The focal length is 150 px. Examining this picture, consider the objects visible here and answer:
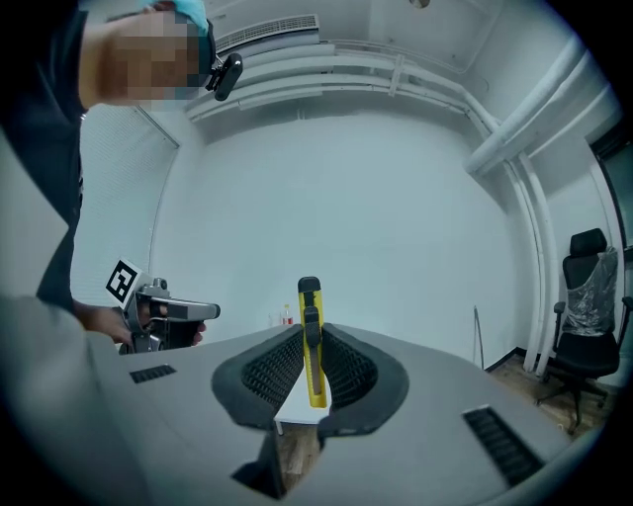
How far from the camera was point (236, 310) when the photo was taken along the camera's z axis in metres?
0.93

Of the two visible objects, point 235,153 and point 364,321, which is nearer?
point 364,321

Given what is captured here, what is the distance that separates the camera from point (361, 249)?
975 millimetres

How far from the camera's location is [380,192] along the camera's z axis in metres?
1.04

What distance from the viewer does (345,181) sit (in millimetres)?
1066

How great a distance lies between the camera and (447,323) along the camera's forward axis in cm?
83.8

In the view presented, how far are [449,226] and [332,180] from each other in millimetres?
1009

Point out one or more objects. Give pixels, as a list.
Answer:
- yellow utility knife (308, 296)

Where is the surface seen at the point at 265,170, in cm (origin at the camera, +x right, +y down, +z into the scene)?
(-42.3, -66.4, 112.1)

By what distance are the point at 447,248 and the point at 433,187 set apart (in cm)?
52.9

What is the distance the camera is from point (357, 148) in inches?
43.93

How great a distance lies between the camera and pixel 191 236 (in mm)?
1050

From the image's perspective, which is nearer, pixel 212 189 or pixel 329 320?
pixel 329 320

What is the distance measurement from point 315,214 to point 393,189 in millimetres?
643

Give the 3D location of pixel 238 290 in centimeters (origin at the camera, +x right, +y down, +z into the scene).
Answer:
(-54.2, 27.9, 95.7)

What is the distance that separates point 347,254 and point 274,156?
102.8cm

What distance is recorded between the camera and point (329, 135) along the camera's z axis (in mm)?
1156
